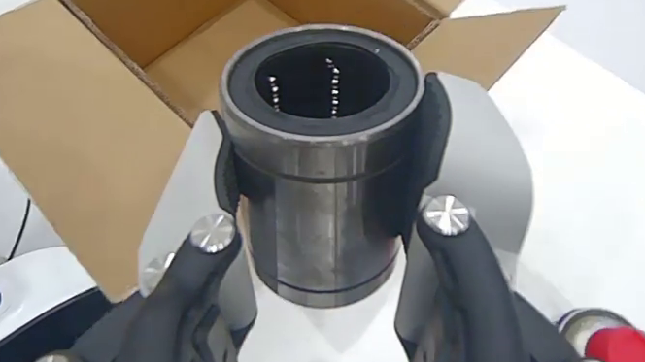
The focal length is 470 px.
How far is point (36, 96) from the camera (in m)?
0.375
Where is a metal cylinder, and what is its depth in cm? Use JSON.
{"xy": [318, 207], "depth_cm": 10.8}
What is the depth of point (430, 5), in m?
0.431
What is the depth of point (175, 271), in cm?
8.1
